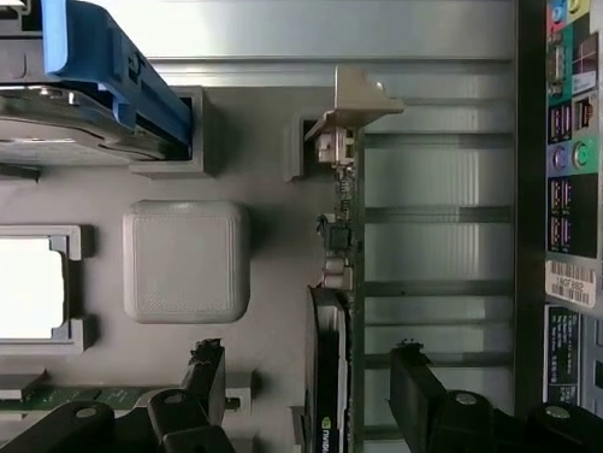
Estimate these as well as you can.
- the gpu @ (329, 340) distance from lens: 0.177 m
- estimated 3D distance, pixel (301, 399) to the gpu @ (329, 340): 0.093 m
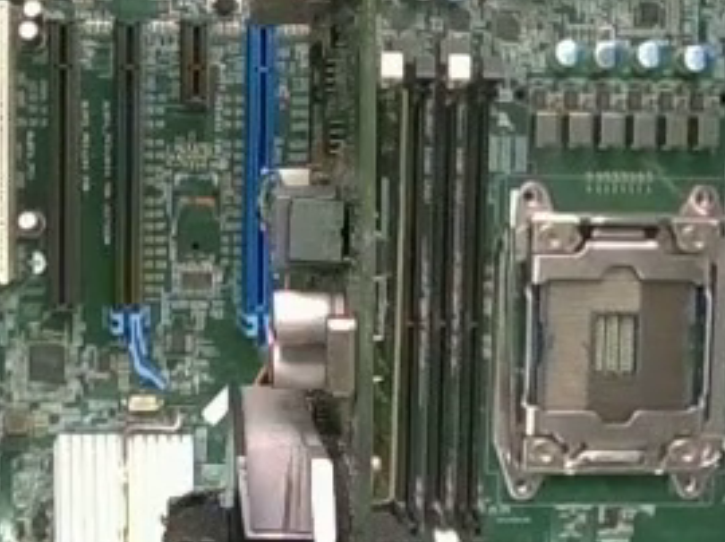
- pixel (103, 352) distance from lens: 0.330 m
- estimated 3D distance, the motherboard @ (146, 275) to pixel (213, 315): 0.025 m
